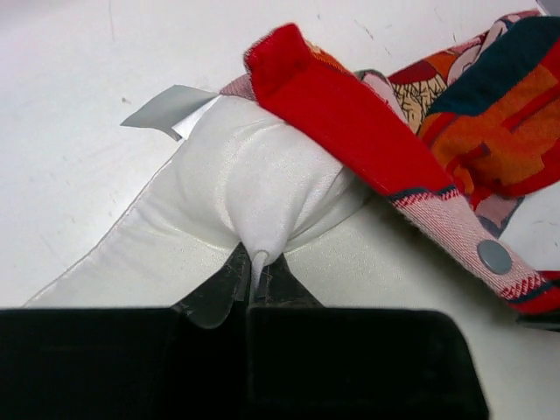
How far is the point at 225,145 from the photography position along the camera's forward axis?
0.15 m

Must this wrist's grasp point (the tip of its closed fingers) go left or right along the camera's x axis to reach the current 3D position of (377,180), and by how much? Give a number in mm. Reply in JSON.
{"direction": "right", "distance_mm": 46}

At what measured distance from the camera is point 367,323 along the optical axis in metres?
0.03

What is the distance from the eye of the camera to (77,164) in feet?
1.17

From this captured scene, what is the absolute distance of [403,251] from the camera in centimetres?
16.8

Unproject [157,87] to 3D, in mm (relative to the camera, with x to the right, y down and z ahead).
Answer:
(-131, -142, 387)

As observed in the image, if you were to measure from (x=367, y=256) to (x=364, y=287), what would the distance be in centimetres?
1.4

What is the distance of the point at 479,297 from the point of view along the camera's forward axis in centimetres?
17.2

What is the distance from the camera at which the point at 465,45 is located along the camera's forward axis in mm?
440

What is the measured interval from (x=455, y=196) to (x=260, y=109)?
91mm

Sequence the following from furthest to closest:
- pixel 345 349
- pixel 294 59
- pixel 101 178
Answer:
pixel 101 178 → pixel 294 59 → pixel 345 349

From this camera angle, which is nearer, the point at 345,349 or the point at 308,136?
the point at 345,349

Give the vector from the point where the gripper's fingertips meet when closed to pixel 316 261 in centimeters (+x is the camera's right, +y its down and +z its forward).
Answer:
(2.5, 0.5, 0.7)

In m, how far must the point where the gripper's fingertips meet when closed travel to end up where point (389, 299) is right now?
0.07

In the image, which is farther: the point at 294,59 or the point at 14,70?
the point at 14,70

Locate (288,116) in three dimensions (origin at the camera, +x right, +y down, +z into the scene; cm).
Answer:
(0.6, -4.2, 14.9)

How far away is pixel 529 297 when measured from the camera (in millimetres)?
126

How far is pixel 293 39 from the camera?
0.499 ft

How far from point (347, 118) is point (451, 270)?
0.09m

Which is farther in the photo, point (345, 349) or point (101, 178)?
point (101, 178)

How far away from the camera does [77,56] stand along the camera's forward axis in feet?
1.24

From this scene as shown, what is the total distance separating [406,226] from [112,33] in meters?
0.39

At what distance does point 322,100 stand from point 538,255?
1.406 ft

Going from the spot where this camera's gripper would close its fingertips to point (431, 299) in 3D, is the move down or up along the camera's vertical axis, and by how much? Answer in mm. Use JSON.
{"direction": "down", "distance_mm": 25}

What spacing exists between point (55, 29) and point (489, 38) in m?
0.49

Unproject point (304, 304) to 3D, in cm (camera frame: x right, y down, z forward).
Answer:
(0.7, 2.2, 8.3)

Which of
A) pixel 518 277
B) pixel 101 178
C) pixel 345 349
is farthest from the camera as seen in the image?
pixel 101 178
